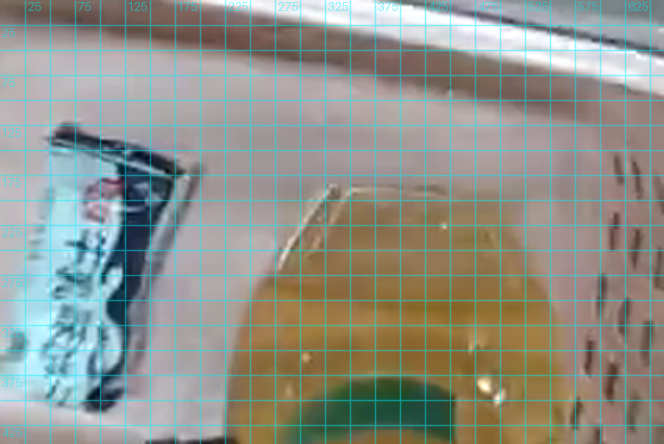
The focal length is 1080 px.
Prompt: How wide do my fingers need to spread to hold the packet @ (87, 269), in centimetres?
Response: 4.2 centimetres.

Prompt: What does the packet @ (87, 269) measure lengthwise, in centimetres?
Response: 9.1 centimetres.

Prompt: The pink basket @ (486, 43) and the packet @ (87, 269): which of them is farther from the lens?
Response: The packet.

